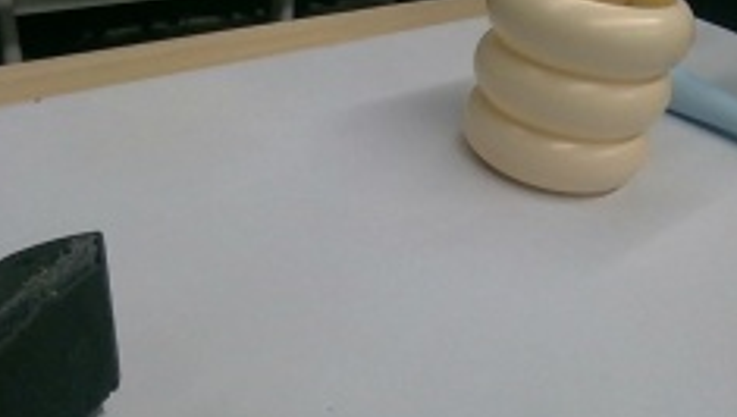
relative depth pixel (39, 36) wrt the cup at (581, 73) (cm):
131.4
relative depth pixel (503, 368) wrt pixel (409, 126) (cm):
-14.6
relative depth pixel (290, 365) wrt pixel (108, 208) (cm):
-6.0
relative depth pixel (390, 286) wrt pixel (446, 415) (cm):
5.0
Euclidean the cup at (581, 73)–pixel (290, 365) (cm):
18.8
